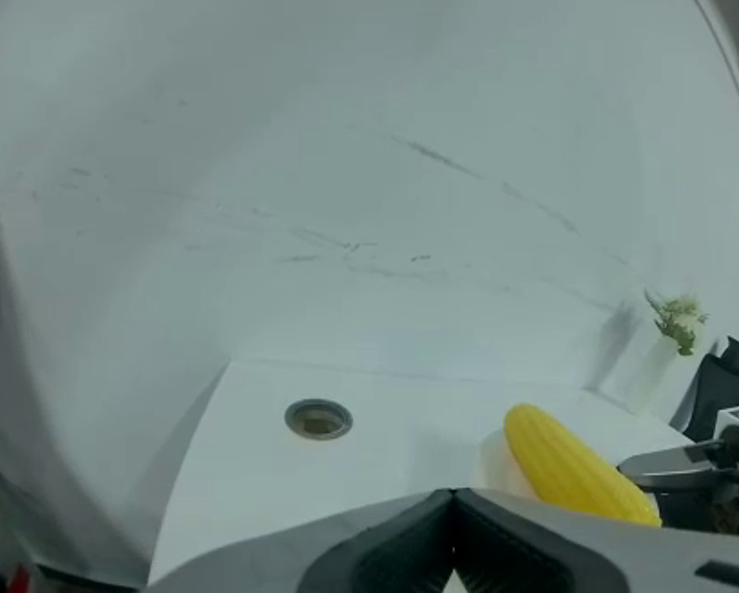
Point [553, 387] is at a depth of 48.4 centimeters.
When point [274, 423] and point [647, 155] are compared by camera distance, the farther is point [647, 155].
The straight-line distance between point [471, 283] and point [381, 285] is 13.9 centimeters.
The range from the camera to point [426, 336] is 40.7 centimeters.
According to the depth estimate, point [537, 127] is 35.5 centimeters from the camera.
